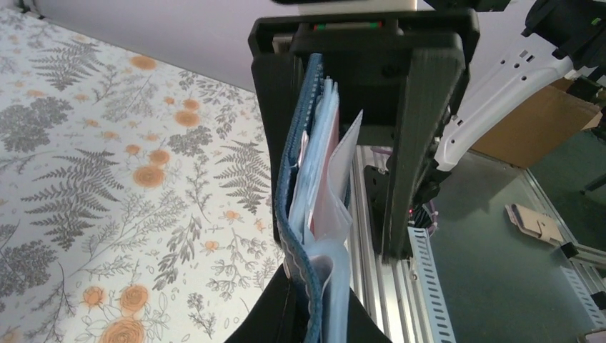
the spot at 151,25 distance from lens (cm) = 65
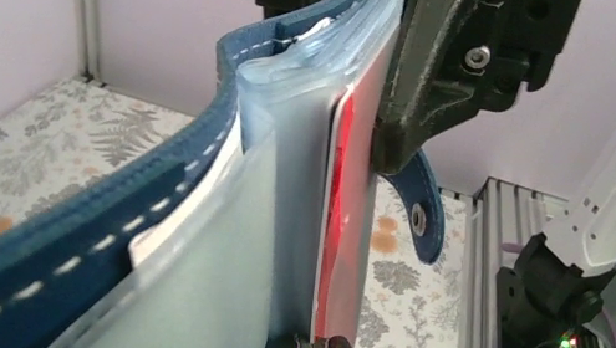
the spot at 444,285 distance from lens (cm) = 69
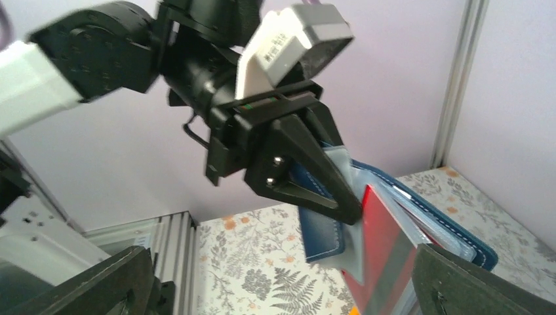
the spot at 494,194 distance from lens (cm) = 66
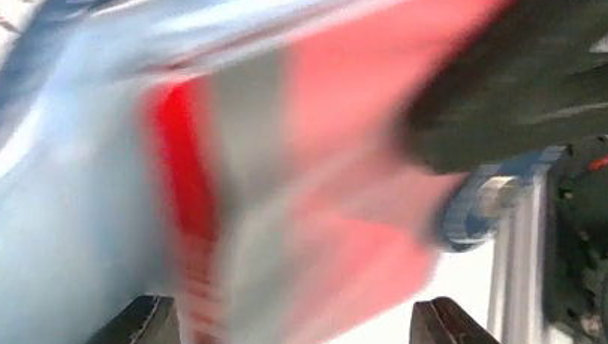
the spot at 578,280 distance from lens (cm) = 48
